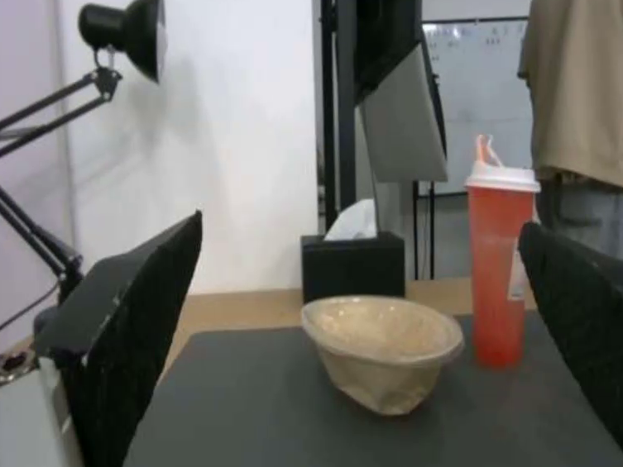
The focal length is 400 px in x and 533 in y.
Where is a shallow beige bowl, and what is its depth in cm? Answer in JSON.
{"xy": [395, 331], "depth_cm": 51.4}
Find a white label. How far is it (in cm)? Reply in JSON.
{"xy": [516, 286], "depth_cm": 49.8}
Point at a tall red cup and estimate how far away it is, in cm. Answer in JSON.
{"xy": [500, 191], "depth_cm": 48.3}
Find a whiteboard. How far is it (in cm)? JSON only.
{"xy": [475, 53], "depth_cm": 275.5}
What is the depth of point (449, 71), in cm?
275.5
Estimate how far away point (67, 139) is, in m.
0.85
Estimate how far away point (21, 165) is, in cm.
82.1
